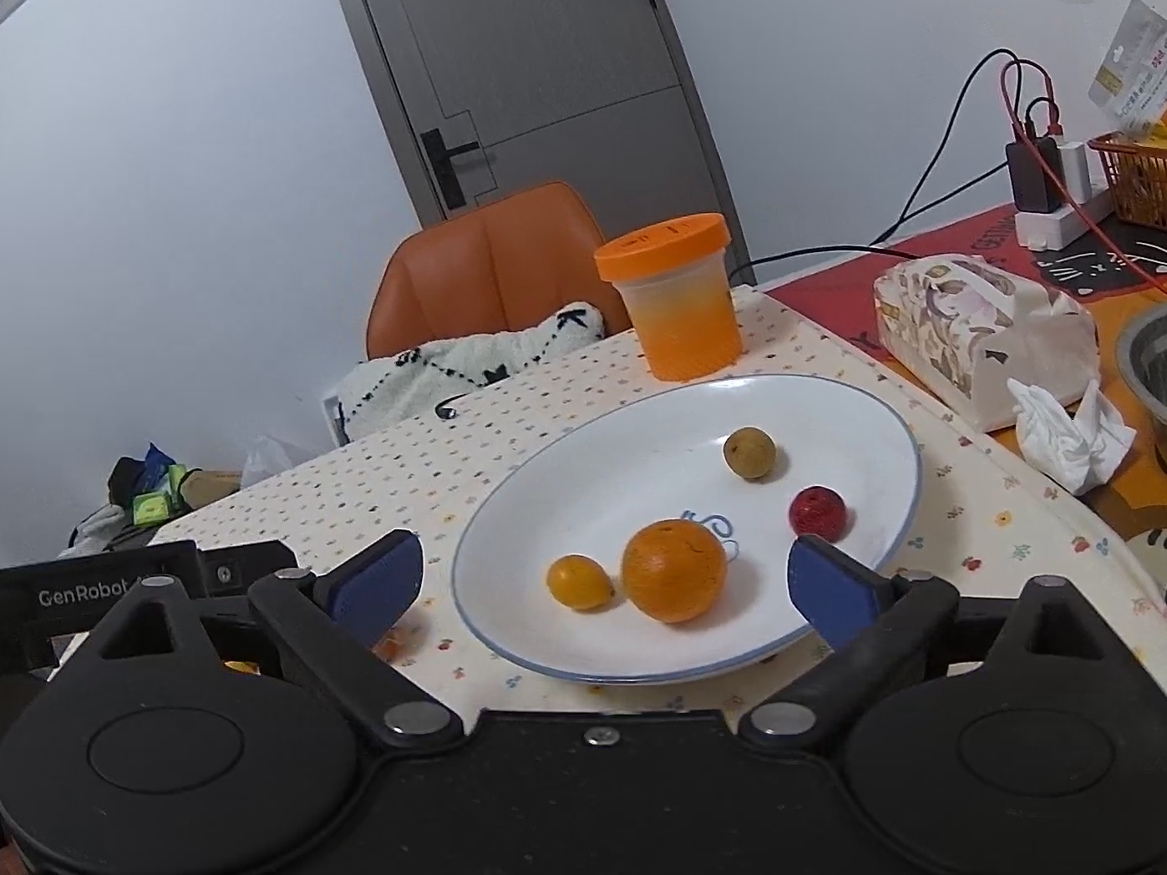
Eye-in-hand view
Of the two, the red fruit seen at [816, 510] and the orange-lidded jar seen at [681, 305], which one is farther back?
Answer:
orange-lidded jar
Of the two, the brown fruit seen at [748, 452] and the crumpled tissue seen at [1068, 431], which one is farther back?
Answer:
brown fruit
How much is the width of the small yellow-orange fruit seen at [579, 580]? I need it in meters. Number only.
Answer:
0.030
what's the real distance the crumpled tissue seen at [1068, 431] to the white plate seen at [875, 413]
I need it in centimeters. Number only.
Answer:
8.8
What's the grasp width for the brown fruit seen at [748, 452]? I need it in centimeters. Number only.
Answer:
2.8
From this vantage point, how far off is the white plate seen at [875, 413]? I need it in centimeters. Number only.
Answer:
25.6
